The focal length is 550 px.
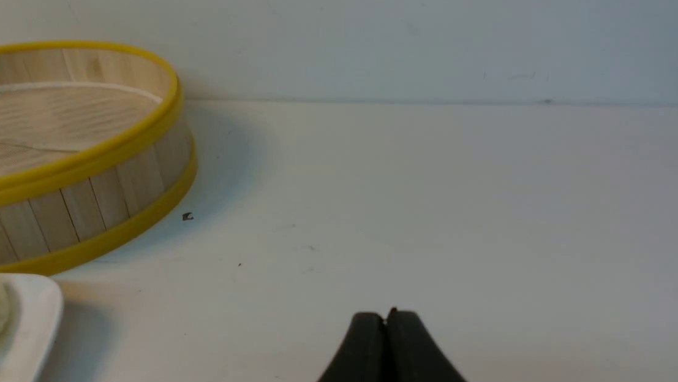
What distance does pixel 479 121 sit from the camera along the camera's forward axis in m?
0.542

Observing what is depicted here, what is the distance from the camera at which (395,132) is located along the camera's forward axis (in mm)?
529

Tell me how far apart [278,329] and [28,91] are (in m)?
0.384

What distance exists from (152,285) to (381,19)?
0.324m

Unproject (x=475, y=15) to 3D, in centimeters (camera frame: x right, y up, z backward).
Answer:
(12.8, 16.4, -52.2)

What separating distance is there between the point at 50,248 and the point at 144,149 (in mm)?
86

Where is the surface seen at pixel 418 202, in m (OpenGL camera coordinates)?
(0.062, -0.009, -0.431)

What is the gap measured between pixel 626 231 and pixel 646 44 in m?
0.231

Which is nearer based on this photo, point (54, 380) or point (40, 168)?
point (54, 380)

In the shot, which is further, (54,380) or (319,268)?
(319,268)

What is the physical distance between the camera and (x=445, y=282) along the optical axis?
13.86 inches

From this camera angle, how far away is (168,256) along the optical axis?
1.265 ft

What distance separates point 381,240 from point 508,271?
0.089 metres

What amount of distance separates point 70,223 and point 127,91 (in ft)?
0.692

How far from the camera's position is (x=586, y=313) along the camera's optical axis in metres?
0.327

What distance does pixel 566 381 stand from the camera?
0.941ft

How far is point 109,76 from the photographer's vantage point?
21.45 inches

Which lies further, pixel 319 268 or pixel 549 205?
pixel 549 205

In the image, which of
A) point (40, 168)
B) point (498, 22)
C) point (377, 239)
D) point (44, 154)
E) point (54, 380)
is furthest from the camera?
point (498, 22)

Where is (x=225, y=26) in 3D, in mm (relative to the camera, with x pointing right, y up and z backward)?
(-109, 159, -552)

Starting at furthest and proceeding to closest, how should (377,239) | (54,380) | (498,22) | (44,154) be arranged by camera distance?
(498,22) > (44,154) > (377,239) > (54,380)

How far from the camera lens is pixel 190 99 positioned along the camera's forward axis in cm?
60.1

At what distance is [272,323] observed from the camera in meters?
0.329
